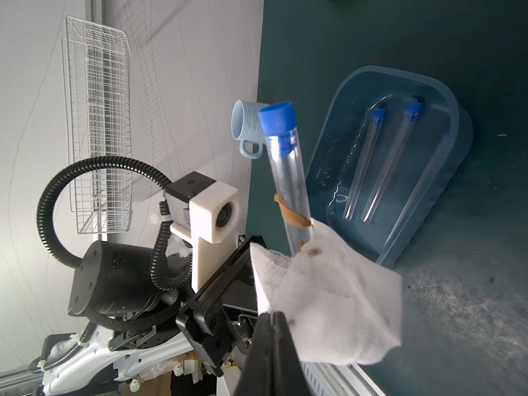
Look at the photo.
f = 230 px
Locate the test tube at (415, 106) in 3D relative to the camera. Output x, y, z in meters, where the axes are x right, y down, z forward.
(0.175, -0.102, 0.269)

